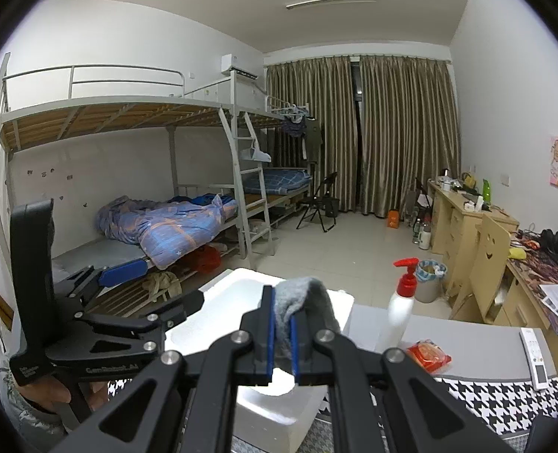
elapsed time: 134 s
1. Point (x=418, y=118) vs the box located at (x=220, y=314): is the first one farther from the camera?
yes
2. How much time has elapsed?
134 seconds have elapsed.
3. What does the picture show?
A gripper with black and blue jaws is in front of a white bin in a room with bunk beds, curtains and wooden desks.
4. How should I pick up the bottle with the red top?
Grip it around its white body and keep it upright, without pressing the red top.
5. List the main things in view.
Bunk beds, bedding, curtains, wooden desks, chairs, white bin, red-topped bottle, bucket, gripper
6. How far is the red packet located at (x=428, y=353) from me, looking through this camera?
about 0.24 metres
